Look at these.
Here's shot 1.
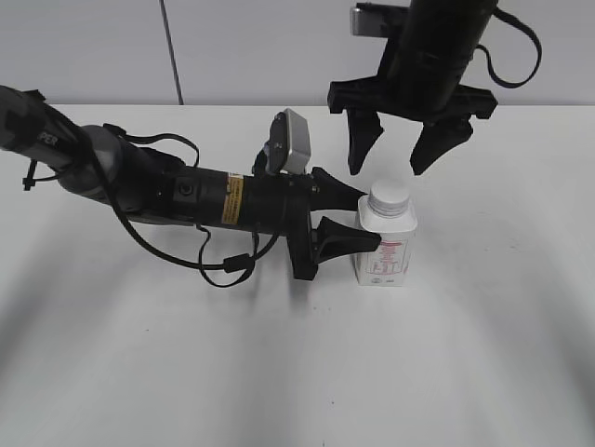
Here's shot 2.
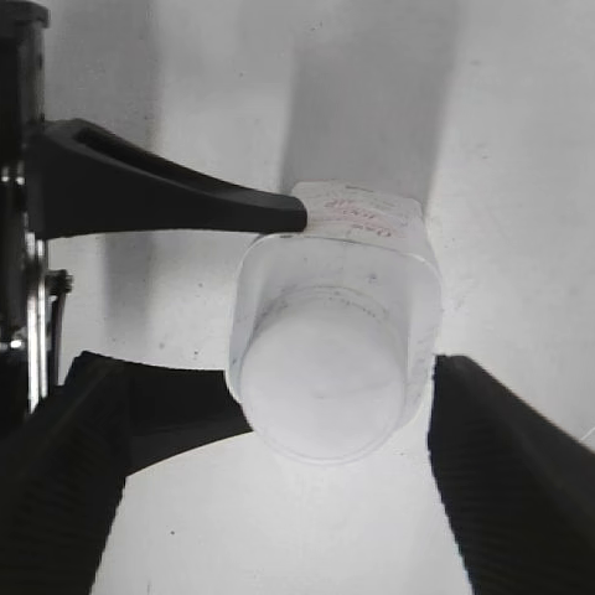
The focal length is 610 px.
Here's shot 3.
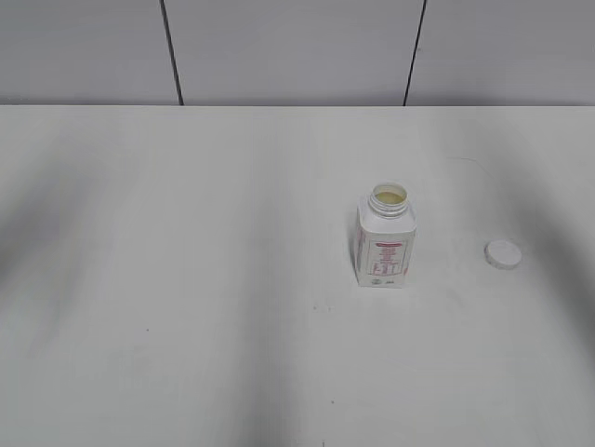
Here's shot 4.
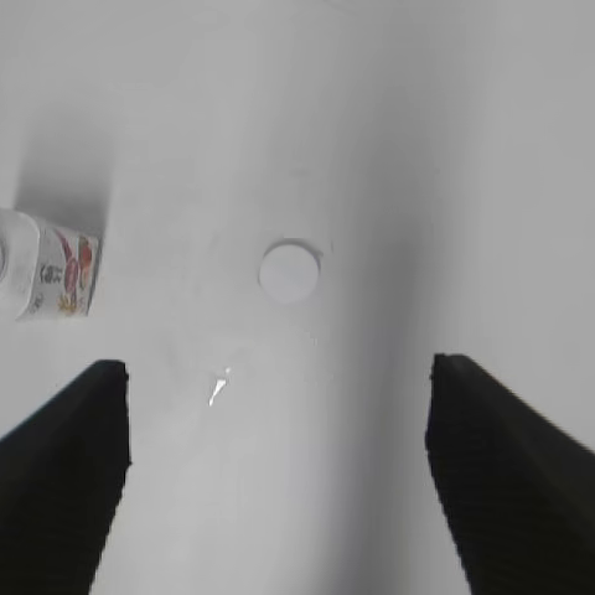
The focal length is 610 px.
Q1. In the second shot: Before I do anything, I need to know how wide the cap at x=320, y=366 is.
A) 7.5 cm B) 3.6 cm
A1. B) 3.6 cm

